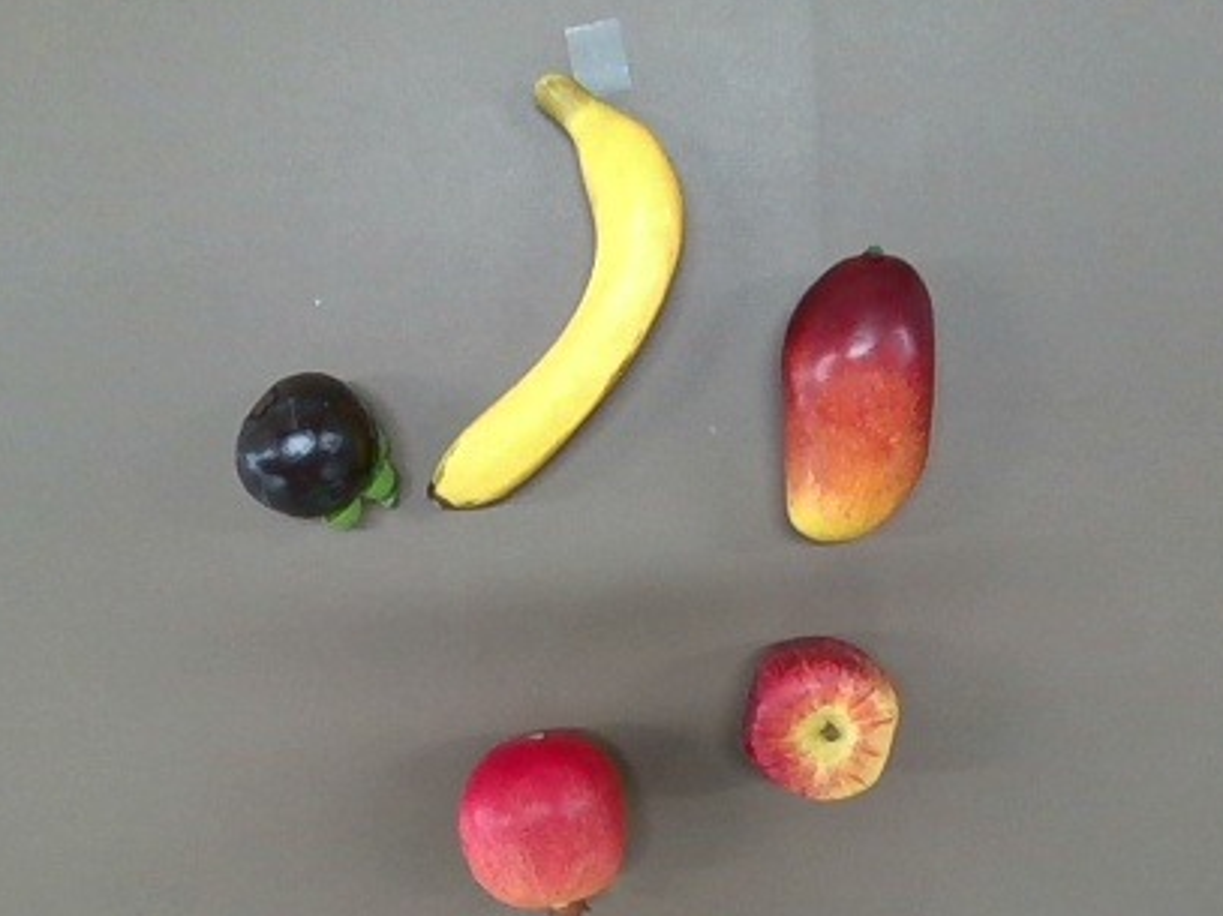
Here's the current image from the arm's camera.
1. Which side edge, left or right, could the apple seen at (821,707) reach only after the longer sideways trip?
left
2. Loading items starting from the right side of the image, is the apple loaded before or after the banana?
before
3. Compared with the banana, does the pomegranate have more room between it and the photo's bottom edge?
no
